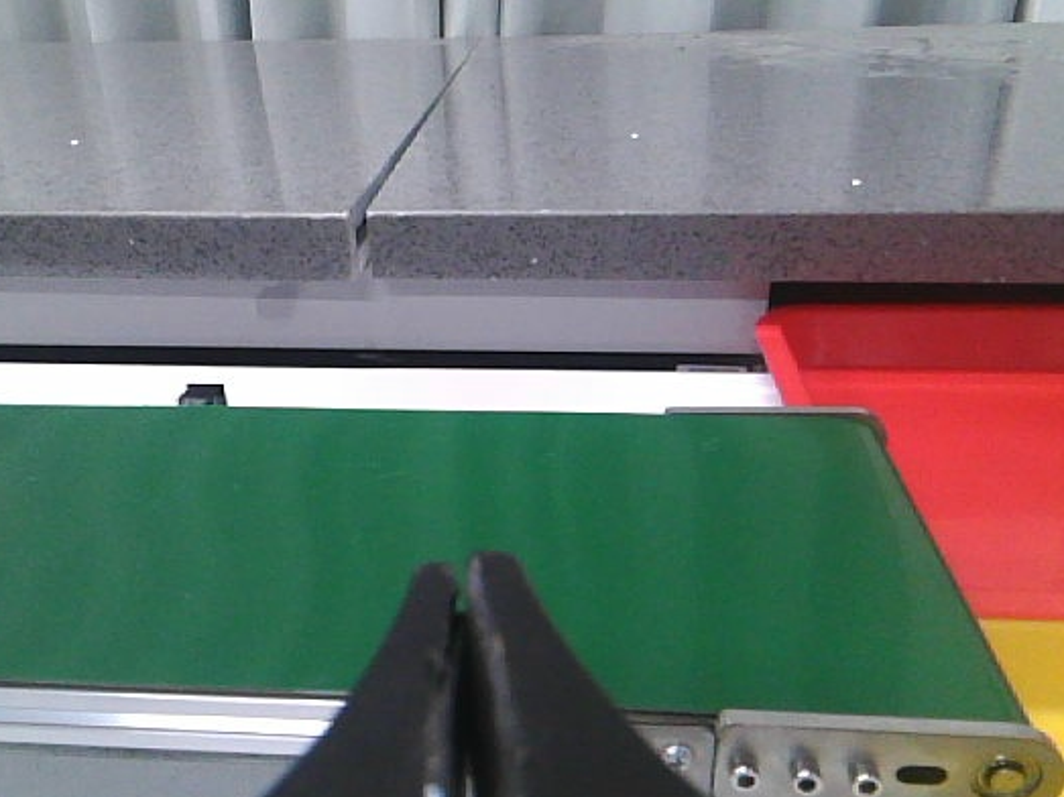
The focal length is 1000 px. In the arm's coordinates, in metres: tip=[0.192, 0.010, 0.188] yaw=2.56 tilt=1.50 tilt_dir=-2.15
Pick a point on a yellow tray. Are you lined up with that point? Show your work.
Yellow tray: at (1056, 661)
Spot straight below the gripper: below the picture
Offset right in the picture ≈ 0.184 m
Offset up in the picture ≈ 0.169 m
Picture right, in the arm's axes = (cos(yaw), sin(yaw)) = (cos(2.56), sin(2.56)) = (-0.836, 0.549)
Picture up, in the arm's axes = (-sin(yaw), cos(yaw)) = (-0.549, -0.836)
Move = offset right × picture right + offset up × picture up = 0.184 × (-0.836, 0.549) + 0.169 × (-0.549, -0.836) = (-0.247, -0.040) m
Target = tip + move = (0.192, 0.010) + (-0.247, -0.040) = (-0.055, -0.030) m
Length of the move = √((-0.247)² + (-0.040)²) = 0.250 m
Lined up (within 0.02 m)? 0.250 ≥ 0.02, so no
